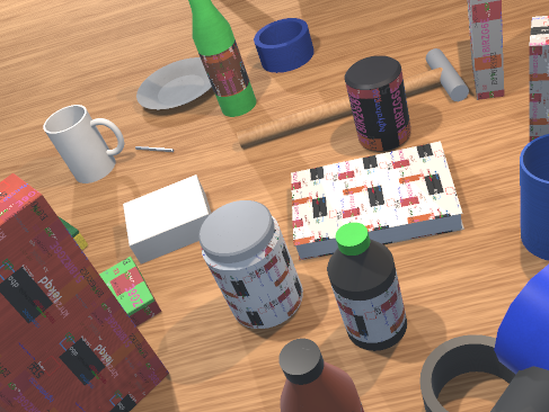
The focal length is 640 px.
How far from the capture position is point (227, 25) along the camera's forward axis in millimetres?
965

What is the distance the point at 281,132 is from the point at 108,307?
433 mm

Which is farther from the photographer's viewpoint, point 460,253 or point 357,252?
point 460,253

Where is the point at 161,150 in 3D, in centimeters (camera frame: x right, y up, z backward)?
(-17.9, 8.9, -102.9)

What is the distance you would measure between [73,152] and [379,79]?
1.553ft

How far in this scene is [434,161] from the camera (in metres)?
0.80

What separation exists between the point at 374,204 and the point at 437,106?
0.23m

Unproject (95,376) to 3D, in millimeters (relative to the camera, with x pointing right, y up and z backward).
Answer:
(-178, -170, -639)

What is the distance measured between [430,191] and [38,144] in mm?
723

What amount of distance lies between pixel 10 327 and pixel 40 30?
1.15 metres

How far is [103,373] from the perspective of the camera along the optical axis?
2.116 ft

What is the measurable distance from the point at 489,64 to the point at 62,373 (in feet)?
2.15

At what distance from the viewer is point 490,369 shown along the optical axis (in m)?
0.60

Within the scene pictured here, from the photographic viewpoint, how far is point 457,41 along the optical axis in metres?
1.03

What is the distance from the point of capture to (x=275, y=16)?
1.26m

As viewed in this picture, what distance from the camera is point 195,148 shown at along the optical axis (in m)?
1.01

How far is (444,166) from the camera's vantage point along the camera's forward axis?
2.599 ft

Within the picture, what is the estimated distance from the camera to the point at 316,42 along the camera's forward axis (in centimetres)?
114.8

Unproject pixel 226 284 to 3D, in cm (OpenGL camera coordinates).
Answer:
(-5.1, -8.2, -67.2)
